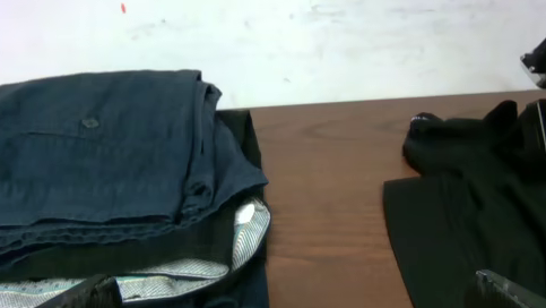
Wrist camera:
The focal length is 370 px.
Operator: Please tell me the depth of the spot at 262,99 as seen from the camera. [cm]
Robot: The camera sees the spot at 262,99 at a depth of 60.2 cm.
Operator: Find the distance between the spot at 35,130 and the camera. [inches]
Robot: The distance between the lens and the spot at 35,130 is 12.6 in.
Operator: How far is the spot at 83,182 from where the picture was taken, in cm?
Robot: From the viewpoint of this photo, the spot at 83,182 is 28.9 cm away.
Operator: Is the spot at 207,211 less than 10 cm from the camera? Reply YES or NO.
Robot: NO.
